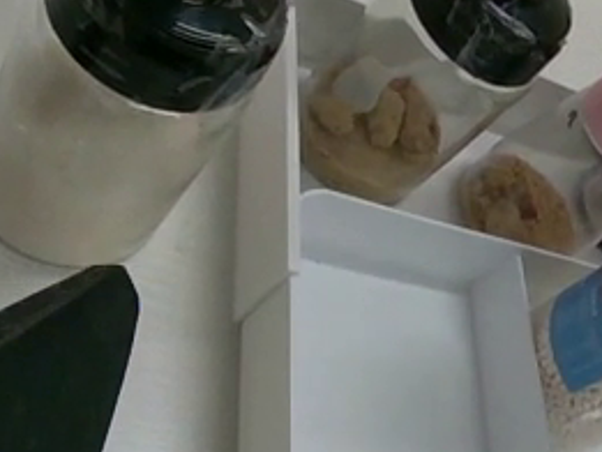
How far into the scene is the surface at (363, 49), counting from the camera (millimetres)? roughly 327 millimetres
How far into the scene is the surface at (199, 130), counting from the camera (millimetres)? roughly 244 millimetres
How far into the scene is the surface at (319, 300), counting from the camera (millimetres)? roughly 334 millimetres
